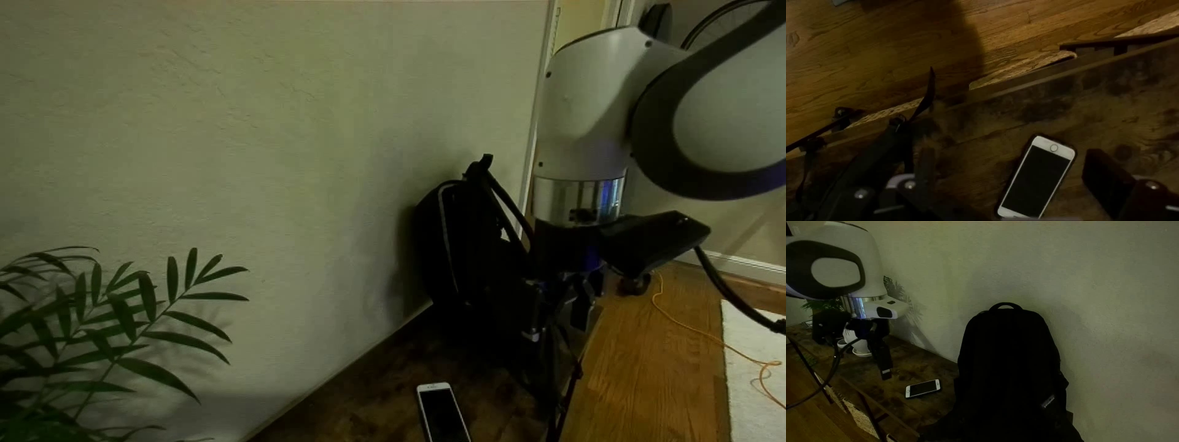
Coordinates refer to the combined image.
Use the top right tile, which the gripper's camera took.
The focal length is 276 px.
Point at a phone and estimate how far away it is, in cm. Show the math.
Location: (1036, 177)
Edges: (1014, 171), (1055, 192)
Size in pixels = sqrt((1055 - 1014)^2 + (192 - 171)^2) = 46 px
Physical size: about 6.8 cm
Depth = focal length * physical size / size in pixels = 276 * 6.8 / 46 = 40.8 cm
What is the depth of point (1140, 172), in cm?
40.2
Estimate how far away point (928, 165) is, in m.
0.13
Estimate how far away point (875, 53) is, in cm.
110.6
